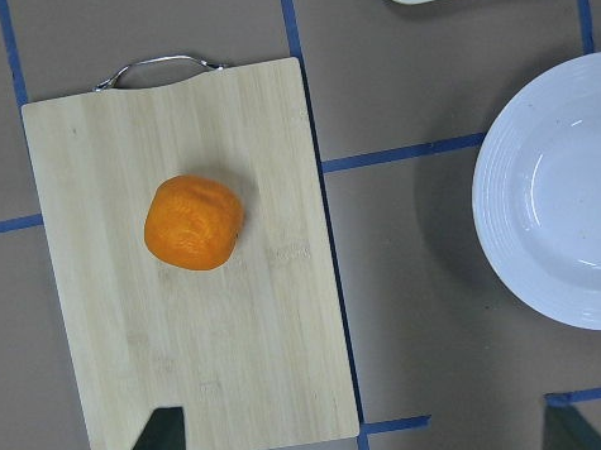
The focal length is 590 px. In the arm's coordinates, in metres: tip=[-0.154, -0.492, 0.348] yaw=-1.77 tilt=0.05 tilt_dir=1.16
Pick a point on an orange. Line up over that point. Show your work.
Orange: pixel (192, 220)
Where the gripper would land: (347, 237)
Error right in the picture ~ -0.117 m
Error up in the picture ~ 0.024 m
Picture right, in the arm's axes = (cos(yaw), sin(yaw)) = (cos(-1.77), sin(-1.77)) = (-0.198, -0.980)
Picture up, in the arm's axes = (-sin(yaw), cos(yaw)) = (0.980, -0.198)
Move = error right * picture right + error up * picture up = -0.117 * (-0.198, -0.980) + 0.024 * (0.980, -0.198) = (0.047, 0.110) m
Goal = tip + move = (-0.154, -0.492) + (0.047, 0.110) = (-0.107, -0.382) m
Length of the move = sqrt(0.047**2 + 0.110**2) = 0.120 m
Lined up before moving (within 0.02 m)? 0.120 >= 0.02, so no
